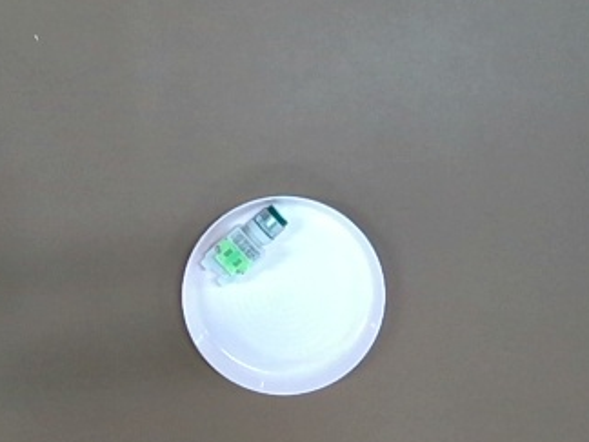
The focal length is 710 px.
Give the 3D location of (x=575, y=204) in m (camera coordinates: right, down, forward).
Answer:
(0.256, -0.015, 0.650)

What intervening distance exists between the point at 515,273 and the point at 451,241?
0.221 ft

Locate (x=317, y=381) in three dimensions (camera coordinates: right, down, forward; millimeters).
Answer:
(21, 149, 650)

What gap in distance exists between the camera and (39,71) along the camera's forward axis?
2.061ft

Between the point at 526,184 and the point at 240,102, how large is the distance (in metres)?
0.27

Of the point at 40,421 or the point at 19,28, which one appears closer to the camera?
the point at 19,28

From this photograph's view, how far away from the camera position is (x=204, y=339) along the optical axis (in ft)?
2.12

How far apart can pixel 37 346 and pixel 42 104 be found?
0.23 m

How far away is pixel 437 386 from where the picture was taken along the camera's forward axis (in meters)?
0.67

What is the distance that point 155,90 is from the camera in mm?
632

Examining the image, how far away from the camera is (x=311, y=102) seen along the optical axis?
636 mm

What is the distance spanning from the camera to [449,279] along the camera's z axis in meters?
0.66

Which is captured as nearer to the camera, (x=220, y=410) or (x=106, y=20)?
(x=106, y=20)

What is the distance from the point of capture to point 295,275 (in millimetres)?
652

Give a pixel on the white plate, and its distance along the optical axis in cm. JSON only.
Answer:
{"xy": [313, 330], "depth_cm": 65.7}

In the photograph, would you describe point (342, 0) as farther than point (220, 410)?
No

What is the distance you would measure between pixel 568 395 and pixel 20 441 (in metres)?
0.53

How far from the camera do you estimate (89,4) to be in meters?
0.62
